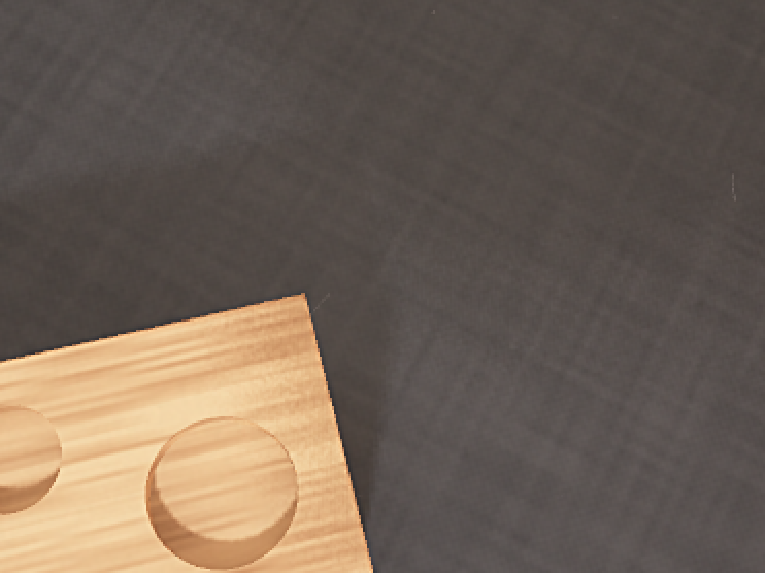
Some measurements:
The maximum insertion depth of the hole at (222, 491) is 7 mm.
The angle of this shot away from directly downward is 17 deg.
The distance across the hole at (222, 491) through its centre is 31 mm.
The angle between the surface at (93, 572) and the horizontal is 0 deg.
